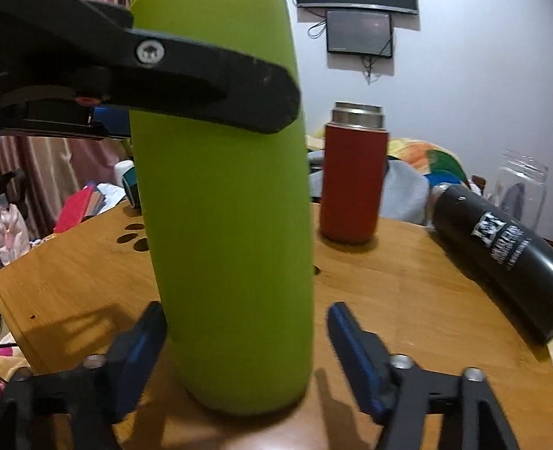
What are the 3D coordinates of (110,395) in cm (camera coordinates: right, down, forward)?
(-4.5, 4.8, 5.5)

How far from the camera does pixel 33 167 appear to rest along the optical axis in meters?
1.146

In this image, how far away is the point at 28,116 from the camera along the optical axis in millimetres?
82

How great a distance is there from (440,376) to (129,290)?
20.1cm

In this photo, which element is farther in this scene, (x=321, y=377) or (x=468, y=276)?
(x=468, y=276)

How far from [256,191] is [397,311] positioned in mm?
154

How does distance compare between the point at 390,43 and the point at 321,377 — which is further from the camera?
the point at 390,43

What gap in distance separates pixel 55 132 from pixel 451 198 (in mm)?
332

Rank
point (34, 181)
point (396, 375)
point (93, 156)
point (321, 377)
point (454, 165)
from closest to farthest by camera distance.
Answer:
point (396, 375) < point (321, 377) < point (454, 165) < point (34, 181) < point (93, 156)

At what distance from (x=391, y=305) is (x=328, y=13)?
1.737 m

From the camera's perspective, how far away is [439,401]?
0.059 m

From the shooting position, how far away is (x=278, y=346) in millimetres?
89

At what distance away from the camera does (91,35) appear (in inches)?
1.22

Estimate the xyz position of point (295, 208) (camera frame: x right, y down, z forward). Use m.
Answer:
(0.006, -0.005, 0.082)

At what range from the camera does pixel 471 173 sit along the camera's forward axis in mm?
1443

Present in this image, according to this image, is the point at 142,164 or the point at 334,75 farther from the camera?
the point at 334,75

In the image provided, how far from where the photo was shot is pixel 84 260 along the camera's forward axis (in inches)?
8.39

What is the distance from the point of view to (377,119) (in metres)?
0.212

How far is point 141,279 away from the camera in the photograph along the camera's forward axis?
7.67 inches

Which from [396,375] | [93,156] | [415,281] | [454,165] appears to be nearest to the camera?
[396,375]

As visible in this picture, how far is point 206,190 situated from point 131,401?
68 millimetres

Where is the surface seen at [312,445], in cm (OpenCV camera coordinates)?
(2.0, 9.7, 9.3)
